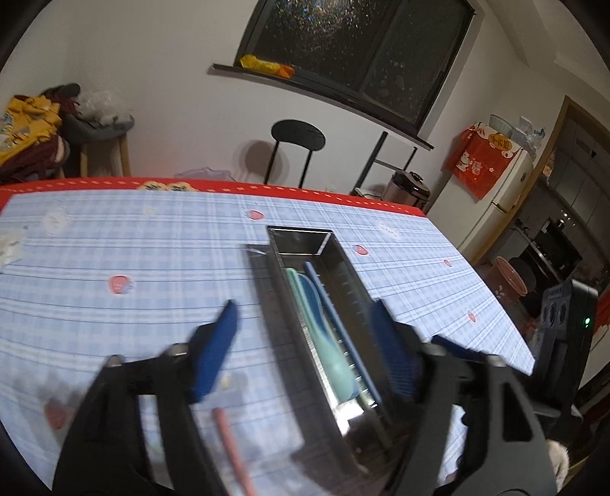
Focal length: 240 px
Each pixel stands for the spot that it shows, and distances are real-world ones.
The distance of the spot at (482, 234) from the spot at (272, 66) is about 1842 mm.
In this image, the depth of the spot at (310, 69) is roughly 973 mm.
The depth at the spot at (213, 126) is 918 mm.
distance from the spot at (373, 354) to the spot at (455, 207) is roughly 1798 mm
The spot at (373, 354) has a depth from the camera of 232 mm.
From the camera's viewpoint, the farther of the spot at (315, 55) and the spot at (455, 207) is the spot at (455, 207).
